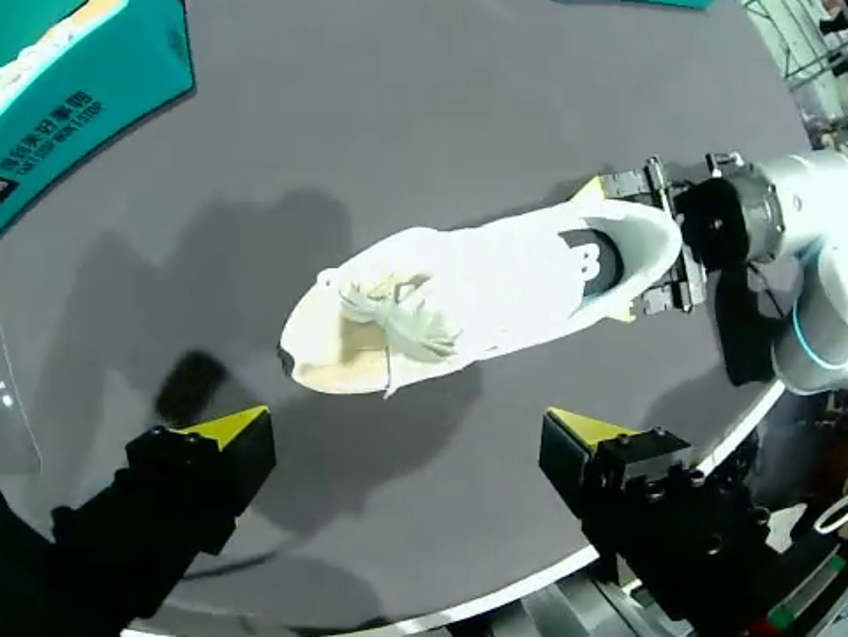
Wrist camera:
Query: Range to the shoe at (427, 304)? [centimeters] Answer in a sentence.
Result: The estimated depth of the shoe at (427, 304) from the camera is 22.0 cm.
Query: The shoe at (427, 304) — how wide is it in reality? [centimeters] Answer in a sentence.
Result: The physical width of the shoe at (427, 304) comes out to 8.2 cm.
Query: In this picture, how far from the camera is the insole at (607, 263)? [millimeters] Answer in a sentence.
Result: The range from the camera to the insole at (607, 263) is 279 mm.
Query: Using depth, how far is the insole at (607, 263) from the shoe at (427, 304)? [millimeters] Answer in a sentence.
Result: Between the insole at (607, 263) and the shoe at (427, 304), the distance is 161 mm.
